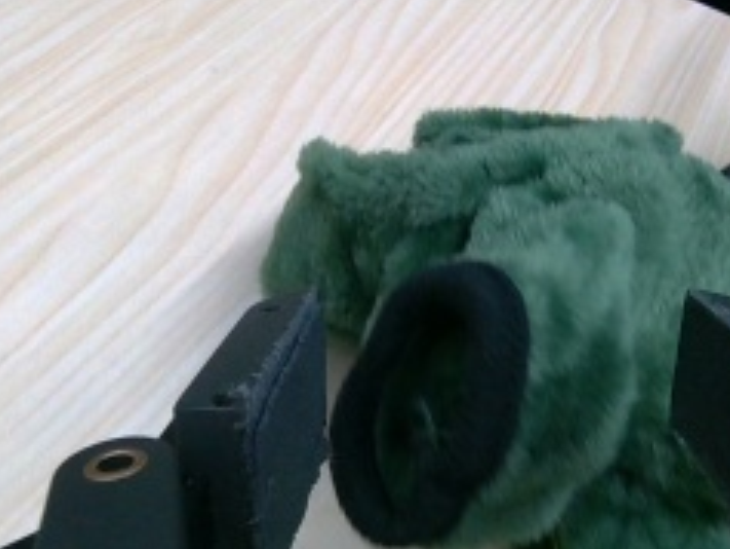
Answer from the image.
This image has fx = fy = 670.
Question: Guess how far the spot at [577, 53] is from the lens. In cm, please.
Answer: About 31.2 centimeters.

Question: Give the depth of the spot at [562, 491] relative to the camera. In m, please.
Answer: About 0.124 meters.

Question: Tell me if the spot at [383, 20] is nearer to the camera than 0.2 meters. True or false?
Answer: False.

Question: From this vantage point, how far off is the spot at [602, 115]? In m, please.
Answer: About 0.287 meters.

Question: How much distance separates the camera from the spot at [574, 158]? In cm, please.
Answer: About 14.9 centimeters.

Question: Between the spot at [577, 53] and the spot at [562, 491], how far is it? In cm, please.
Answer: About 24.7 centimeters.

